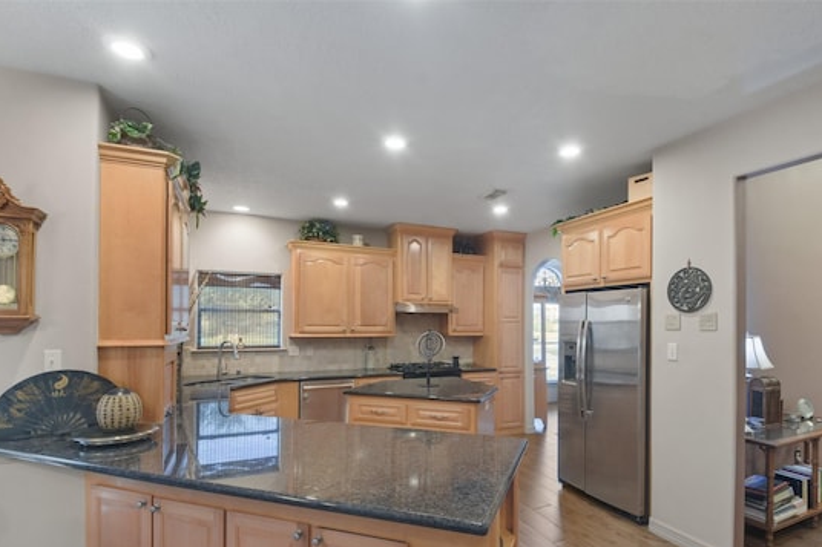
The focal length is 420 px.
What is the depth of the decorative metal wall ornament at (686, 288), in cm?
266.8
